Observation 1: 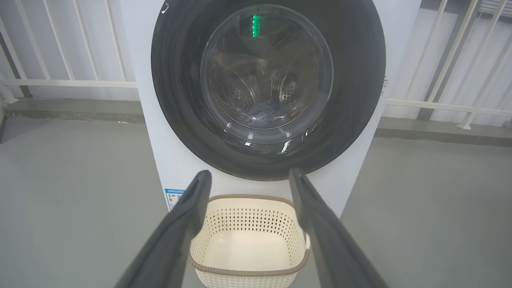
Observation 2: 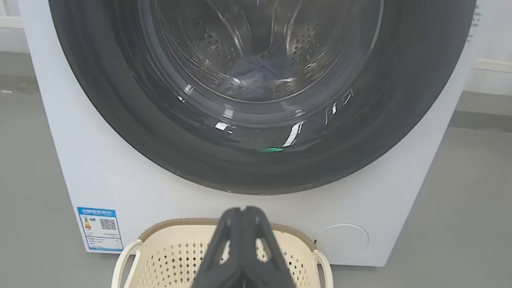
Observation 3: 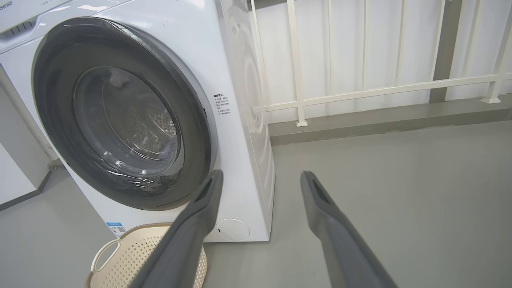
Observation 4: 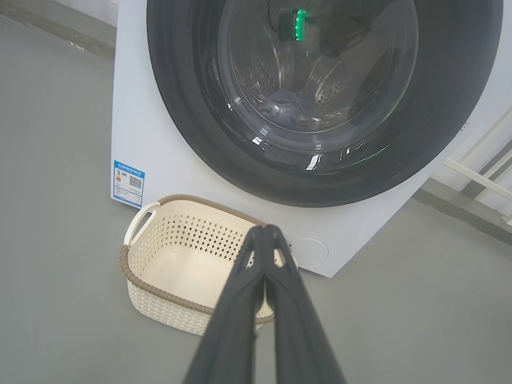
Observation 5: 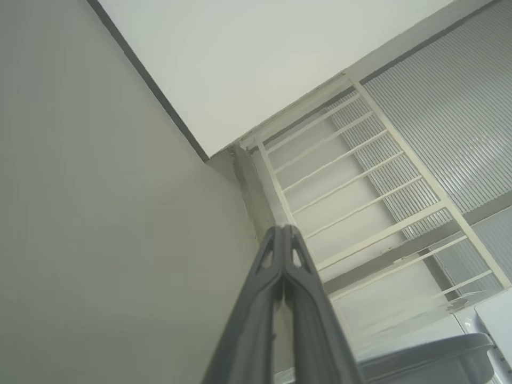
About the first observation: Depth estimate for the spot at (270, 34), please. 39.7 cm.
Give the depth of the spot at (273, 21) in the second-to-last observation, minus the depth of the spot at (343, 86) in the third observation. -70.3 cm.
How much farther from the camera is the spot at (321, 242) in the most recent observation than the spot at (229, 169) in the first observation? 74.9 cm.
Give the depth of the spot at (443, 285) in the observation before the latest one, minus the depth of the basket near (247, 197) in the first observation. 25.1 cm.
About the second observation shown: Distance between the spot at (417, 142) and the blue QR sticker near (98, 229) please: 54.4 cm.
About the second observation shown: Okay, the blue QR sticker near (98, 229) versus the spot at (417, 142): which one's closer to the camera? The spot at (417, 142).
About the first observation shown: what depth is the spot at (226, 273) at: 37.6 cm.
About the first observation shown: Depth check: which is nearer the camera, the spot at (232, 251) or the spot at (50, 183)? The spot at (232, 251).
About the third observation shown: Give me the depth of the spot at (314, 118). 123.3 cm.
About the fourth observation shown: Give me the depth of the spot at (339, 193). 44.8 cm.
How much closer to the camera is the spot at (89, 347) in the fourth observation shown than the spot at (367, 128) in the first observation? 7.9 cm.
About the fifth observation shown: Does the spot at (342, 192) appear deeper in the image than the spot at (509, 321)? Yes.
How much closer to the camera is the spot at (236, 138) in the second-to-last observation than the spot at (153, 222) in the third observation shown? 18.1 cm.
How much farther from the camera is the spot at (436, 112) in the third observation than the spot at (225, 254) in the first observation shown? 46.8 cm.
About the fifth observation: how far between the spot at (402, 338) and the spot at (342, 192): 87.1 cm.
